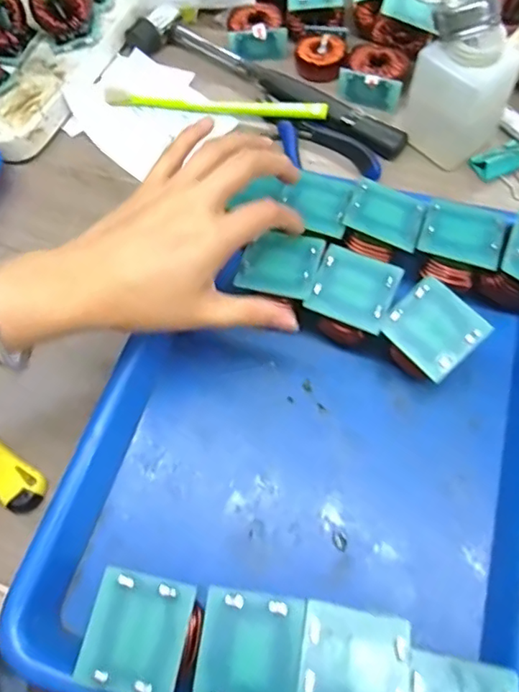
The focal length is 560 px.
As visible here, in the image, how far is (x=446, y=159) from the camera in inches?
16.35

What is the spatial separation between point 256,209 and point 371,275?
84mm

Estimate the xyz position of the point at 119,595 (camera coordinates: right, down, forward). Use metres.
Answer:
(-0.064, 0.114, 0.268)

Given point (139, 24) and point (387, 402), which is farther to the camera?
point (139, 24)

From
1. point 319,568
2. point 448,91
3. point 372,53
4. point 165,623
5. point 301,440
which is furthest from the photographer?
point 372,53

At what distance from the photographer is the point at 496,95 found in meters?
0.373

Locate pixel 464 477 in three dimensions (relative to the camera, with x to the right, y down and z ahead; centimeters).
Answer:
(11.7, 7.5, 32.7)

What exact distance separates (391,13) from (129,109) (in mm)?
229

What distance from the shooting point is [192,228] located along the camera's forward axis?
0.279m

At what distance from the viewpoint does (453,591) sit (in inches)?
11.89

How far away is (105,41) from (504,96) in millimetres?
335

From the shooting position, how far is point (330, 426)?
0.342 metres

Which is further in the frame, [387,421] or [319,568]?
[387,421]

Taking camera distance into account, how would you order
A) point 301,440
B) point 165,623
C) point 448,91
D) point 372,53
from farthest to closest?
point 372,53 > point 448,91 > point 301,440 > point 165,623

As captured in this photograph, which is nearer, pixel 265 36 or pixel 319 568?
pixel 319 568

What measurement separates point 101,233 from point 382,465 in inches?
8.04

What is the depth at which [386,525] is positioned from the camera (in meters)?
0.319

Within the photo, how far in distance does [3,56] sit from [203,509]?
39.9 cm

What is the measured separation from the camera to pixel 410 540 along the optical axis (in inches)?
12.41

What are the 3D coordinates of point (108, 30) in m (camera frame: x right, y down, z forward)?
(-0.134, -0.280, 0.472)

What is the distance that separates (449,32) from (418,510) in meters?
0.299

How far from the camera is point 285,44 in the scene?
474 mm

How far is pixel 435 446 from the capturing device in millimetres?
335
